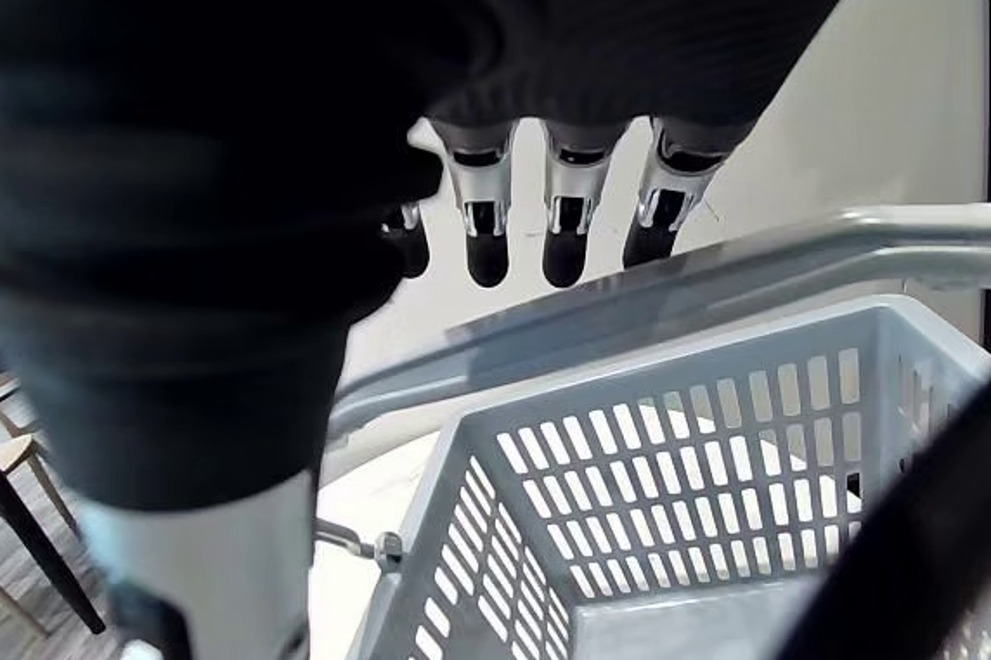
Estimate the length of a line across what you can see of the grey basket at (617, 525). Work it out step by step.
Real size ≈ 22.6 cm
Edges: (467, 416), (778, 642)
Size in pixels = sqrt((778 - 467)^2 + (642 - 416)^2) = 384 px
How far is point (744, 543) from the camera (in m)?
0.330
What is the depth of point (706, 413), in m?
0.301
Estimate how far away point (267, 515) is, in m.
0.067
